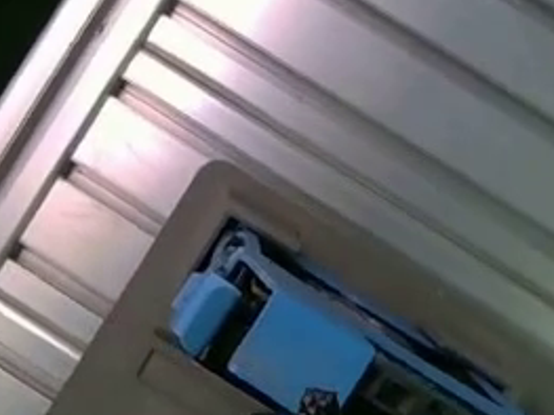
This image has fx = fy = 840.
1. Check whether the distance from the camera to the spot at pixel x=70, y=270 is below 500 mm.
Yes
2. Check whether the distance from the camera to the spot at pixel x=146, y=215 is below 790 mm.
Yes
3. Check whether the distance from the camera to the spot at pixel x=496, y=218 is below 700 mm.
Yes
